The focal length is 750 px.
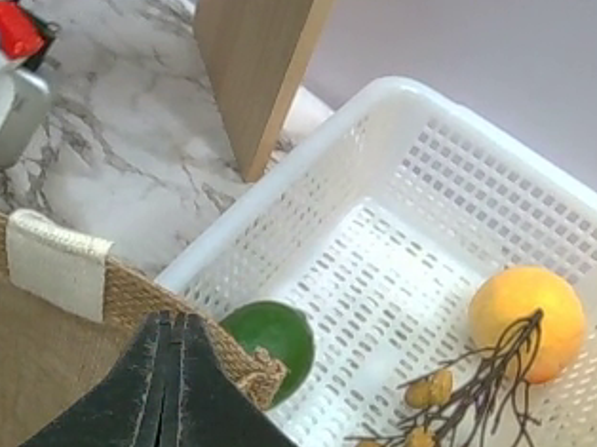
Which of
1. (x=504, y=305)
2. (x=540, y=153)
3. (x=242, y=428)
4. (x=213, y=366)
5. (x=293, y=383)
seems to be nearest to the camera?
(x=242, y=428)

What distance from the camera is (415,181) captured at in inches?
25.01

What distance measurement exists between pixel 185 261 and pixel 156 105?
0.26 meters

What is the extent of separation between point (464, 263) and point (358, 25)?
222 mm

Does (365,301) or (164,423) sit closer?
(164,423)

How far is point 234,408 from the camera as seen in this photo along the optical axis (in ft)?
0.31

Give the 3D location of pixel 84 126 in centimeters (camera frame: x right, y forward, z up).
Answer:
(-18.0, 61.3, 8.2)

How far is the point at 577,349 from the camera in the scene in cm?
55.1

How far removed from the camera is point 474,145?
1.966 ft

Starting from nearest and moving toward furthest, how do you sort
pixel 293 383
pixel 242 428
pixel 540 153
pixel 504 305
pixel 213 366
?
pixel 242 428, pixel 213 366, pixel 293 383, pixel 504 305, pixel 540 153

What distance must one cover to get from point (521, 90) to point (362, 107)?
13.0 centimetres

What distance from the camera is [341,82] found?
703 millimetres

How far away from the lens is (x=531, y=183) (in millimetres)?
592

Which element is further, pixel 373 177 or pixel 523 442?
pixel 373 177

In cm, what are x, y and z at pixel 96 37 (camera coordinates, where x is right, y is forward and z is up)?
(-18.9, 68.1, 17.4)

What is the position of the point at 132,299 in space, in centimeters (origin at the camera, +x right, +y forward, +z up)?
(-5.7, 24.9, -2.6)

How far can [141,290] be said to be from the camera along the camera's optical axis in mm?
245

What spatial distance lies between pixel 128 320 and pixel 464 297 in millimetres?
413

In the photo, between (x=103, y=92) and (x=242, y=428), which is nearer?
(x=242, y=428)

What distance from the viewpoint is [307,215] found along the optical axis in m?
0.57

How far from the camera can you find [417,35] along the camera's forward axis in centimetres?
63.2

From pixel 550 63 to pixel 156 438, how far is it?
0.55 m

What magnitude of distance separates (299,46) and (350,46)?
0.17 metres
